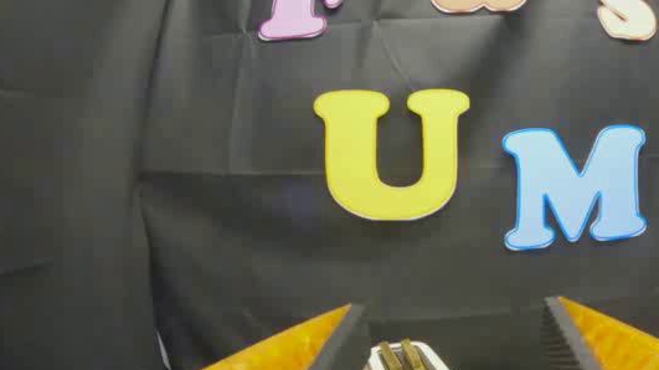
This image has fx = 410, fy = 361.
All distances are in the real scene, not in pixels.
<question>Please estimate how far the point at (353, 183) lies from the point at (524, 211).</question>
<answer>0.401 metres</answer>
<question>How far into the scene is the point at (415, 195), counting from the camera?</question>
<answer>0.883 metres</answer>
<question>Say how far the point at (390, 11) is from the point at (454, 114).</question>
<answer>0.350 metres</answer>
<question>Please report the distance between the lens and the point at (390, 11).</question>
<answer>0.903 metres</answer>
<question>How much extra distance from the camera does the point at (305, 56) have compared with the point at (565, 123)?</question>
<answer>0.178 metres</answer>
<question>Estimate depth: the point at (454, 114).</question>
<answer>0.849 metres</answer>
<question>Tell me the distance from the camera to the point at (524, 211).</question>
<answer>0.814 metres</answer>
